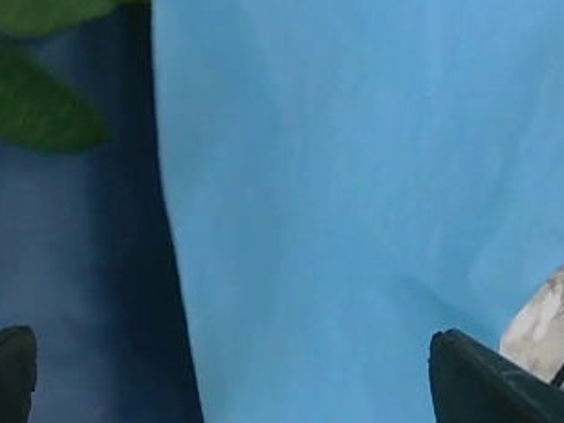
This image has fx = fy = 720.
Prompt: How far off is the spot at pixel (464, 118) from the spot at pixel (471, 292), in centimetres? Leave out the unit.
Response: 8.0

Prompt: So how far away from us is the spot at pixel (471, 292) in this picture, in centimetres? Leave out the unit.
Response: 33.4

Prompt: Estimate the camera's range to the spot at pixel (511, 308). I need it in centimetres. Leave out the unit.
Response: 34.8

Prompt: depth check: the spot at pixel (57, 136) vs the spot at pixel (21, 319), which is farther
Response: spot at pixel (21, 319)

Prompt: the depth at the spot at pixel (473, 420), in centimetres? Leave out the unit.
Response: 11.8

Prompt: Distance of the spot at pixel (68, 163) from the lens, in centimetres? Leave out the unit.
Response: 23.1

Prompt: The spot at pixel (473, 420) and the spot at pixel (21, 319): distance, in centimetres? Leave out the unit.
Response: 16.3

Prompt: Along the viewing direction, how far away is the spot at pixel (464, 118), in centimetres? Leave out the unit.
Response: 31.6

